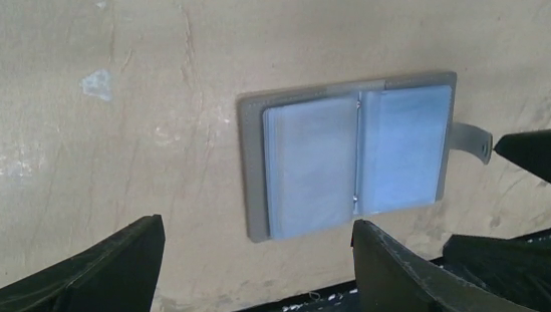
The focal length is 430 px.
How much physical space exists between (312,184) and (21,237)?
178 mm

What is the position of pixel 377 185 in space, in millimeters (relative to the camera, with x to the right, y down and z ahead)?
(74, 21, 312)

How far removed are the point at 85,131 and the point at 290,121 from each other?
11.8 centimetres

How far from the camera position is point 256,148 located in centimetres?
27.9

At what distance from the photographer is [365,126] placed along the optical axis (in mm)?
292

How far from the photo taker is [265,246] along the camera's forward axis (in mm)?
313

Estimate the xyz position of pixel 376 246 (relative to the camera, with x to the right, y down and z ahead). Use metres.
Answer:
(0.027, 0.024, 0.115)

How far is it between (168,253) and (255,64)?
13.6 cm

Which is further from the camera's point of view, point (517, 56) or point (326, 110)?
point (517, 56)

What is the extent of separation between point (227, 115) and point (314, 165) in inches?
2.59

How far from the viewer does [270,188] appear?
0.280 meters

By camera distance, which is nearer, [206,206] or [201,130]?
[201,130]

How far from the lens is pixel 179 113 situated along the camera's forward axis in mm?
254

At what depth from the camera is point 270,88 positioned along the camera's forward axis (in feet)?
0.879

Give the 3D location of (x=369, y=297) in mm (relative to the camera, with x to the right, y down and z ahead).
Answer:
(26, 39, 117)

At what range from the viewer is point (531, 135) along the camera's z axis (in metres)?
0.242

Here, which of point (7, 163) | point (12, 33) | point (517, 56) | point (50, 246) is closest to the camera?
point (12, 33)

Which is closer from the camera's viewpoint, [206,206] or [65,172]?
[65,172]

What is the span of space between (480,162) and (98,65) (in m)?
0.300

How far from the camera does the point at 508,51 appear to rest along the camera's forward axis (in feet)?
1.064

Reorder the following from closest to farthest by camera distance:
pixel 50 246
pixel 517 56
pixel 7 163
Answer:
1. pixel 7 163
2. pixel 50 246
3. pixel 517 56

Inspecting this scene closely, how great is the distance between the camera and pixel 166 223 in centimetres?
27.7
